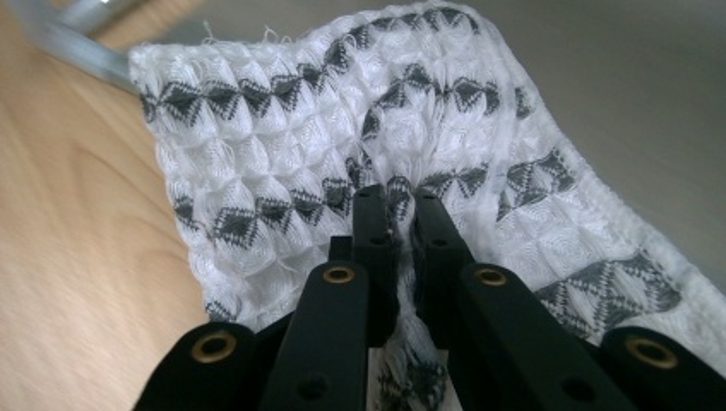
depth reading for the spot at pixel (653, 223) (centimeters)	13.6
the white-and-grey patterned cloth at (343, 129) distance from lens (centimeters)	11.6
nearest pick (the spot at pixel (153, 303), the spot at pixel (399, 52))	spot at pixel (153, 303)
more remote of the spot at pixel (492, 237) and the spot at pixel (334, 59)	spot at pixel (334, 59)
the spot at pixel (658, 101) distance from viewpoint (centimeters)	16.9
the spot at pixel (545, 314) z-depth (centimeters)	6.1
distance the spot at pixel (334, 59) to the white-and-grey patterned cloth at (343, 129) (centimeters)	2.9
